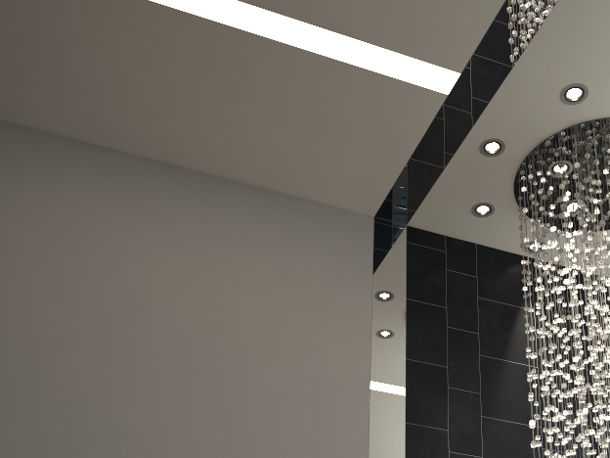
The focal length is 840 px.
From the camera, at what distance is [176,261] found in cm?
653

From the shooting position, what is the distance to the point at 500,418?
260 inches

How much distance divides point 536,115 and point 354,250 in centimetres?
173

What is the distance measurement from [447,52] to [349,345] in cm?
216

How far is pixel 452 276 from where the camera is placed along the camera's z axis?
7.27 metres

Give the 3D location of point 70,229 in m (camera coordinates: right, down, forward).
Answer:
(-1.68, 0.02, 6.42)

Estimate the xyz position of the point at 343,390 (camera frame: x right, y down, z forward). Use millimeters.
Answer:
(284, 1189, 6313)

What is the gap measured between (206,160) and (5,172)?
1461 millimetres

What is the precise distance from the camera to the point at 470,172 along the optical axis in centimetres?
687

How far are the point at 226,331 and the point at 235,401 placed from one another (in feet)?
1.85

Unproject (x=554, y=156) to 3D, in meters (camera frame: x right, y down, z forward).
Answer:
(1.89, -0.54, 6.65)

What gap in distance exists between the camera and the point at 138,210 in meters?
6.68

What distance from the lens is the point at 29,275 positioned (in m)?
6.10

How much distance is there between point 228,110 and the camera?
653 cm

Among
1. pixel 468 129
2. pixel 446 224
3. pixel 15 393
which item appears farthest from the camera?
pixel 446 224

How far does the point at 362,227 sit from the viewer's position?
7.26 m

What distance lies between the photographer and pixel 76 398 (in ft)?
18.6

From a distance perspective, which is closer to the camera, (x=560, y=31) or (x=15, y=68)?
(x=560, y=31)

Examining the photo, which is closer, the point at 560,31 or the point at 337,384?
the point at 560,31

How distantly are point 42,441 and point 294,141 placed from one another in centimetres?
288

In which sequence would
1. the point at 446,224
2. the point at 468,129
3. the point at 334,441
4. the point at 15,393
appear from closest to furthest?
the point at 15,393 < the point at 334,441 < the point at 468,129 < the point at 446,224

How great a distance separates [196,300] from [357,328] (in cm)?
126

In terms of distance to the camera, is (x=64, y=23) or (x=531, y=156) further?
(x=531, y=156)
